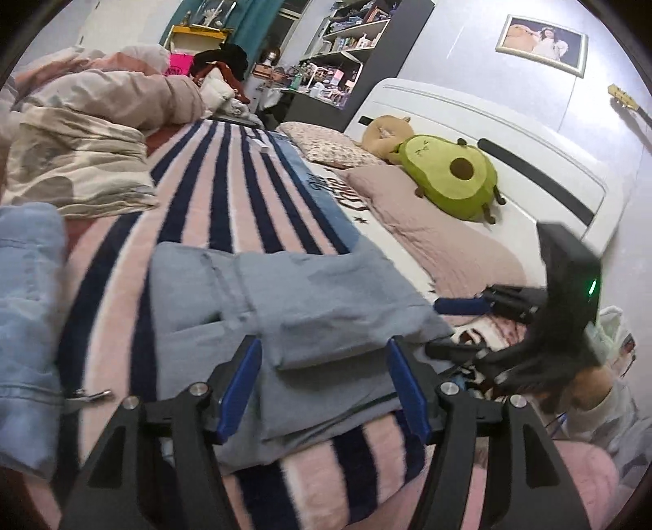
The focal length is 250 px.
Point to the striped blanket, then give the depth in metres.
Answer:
(228, 196), 0.422 metres

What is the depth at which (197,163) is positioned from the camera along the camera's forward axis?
0.499 m

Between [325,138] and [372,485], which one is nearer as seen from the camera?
[372,485]

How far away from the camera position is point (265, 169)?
2.057 feet

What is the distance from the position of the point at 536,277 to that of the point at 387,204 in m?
0.535

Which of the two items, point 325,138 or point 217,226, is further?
point 325,138

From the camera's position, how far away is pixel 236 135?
86.5 cm

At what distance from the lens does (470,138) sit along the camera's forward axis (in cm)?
77.7

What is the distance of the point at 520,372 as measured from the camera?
0.123 m

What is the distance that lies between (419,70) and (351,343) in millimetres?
1746

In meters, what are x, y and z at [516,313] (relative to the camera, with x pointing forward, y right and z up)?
(0.185, 0.184, -0.037)

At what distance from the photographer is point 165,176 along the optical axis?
0.387 meters

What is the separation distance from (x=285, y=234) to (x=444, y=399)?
0.351m

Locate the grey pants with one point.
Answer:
(285, 310)

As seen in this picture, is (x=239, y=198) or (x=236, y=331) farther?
(x=239, y=198)

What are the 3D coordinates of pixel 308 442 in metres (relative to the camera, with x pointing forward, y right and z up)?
(0.146, -0.010, -0.117)

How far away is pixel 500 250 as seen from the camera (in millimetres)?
509

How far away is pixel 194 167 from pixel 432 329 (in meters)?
0.557

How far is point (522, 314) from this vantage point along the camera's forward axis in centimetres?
18.0
